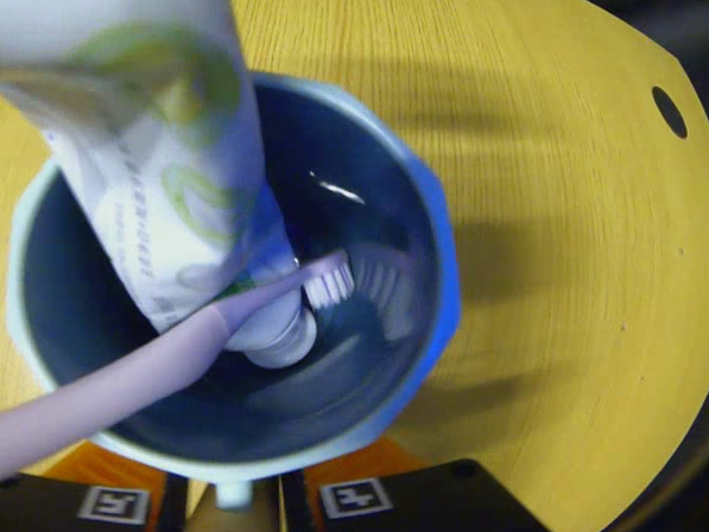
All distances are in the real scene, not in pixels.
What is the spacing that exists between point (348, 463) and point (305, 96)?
0.10 m

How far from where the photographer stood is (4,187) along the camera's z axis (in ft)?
0.42

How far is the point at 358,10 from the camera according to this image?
183mm

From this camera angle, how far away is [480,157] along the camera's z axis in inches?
7.07

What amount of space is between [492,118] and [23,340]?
219mm

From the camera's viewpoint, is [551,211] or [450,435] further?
[551,211]

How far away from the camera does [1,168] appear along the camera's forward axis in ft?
0.42

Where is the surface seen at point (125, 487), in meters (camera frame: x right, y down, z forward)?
(-0.045, 0.060, 0.062)

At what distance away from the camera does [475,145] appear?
18.0cm

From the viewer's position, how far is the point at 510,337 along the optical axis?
0.557 feet

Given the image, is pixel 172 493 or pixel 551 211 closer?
pixel 172 493

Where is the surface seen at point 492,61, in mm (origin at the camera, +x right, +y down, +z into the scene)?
(97, -133, 195)

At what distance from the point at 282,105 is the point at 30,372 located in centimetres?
17.1

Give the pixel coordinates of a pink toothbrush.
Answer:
(38, 423)

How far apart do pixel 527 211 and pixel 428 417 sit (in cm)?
11.8

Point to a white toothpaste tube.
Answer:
(133, 83)

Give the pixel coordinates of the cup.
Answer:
(379, 398)

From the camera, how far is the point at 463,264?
0.17m

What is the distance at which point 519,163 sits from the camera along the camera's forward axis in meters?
0.18

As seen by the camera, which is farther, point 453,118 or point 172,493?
point 453,118
